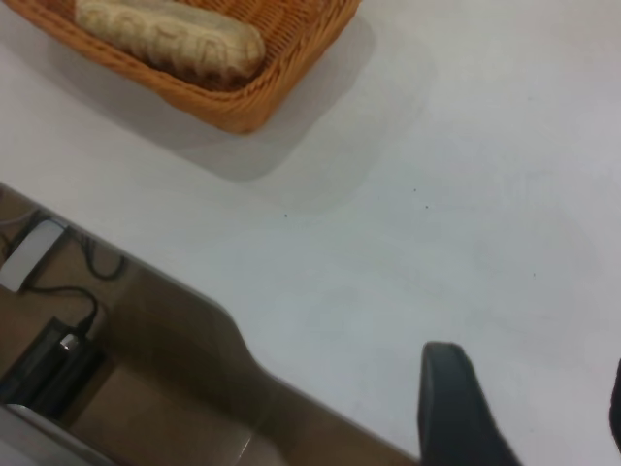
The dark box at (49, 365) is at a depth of 106.5 cm.
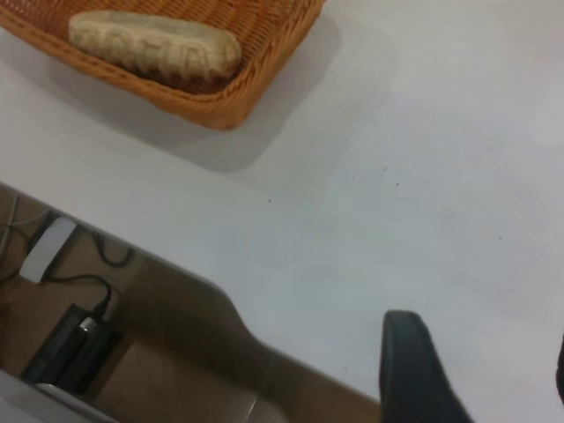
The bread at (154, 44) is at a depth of 42.1 cm.
